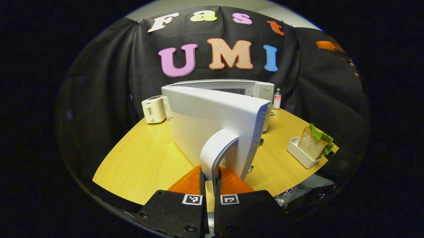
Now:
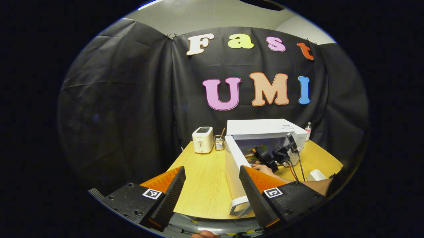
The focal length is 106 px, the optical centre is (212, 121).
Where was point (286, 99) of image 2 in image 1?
[249, 63]
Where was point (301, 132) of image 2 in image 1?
[265, 83]
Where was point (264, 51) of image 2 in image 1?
[228, 22]
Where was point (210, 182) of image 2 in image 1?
[154, 153]
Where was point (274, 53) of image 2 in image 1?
[239, 25]
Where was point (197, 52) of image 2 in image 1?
[158, 28]
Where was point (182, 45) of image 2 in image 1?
[146, 25]
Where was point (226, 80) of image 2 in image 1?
[182, 47]
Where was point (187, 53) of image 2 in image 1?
[149, 30]
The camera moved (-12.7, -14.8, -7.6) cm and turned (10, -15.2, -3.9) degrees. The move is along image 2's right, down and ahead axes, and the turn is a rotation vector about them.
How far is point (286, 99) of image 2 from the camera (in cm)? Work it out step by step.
In image 1: (249, 63)
Lens distortion: too large to triangulate
Estimated depth ≈ 73.9 cm
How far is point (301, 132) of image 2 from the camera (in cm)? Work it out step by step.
In image 1: (265, 83)
Lens distortion: too large to triangulate
Estimated depth ≈ 37.4 cm
